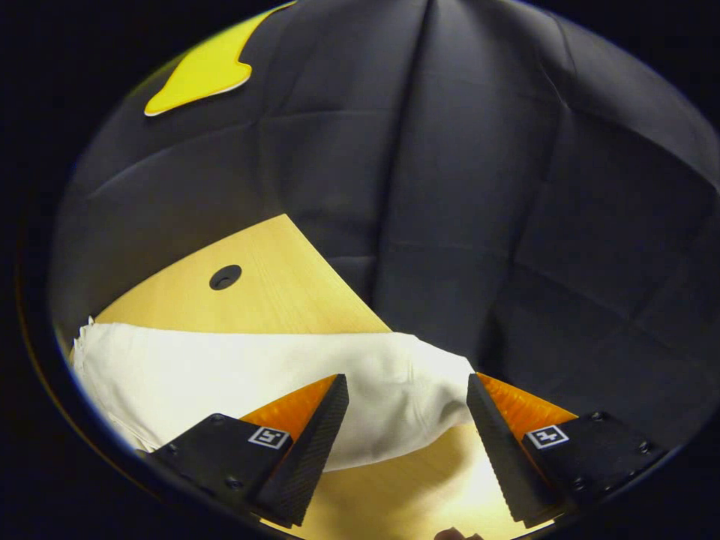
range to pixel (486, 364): 47.2 cm
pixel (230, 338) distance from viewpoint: 20.8 cm
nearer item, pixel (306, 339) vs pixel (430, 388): Pixel (430, 388)
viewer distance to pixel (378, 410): 14.4 cm
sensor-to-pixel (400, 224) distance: 42.7 cm
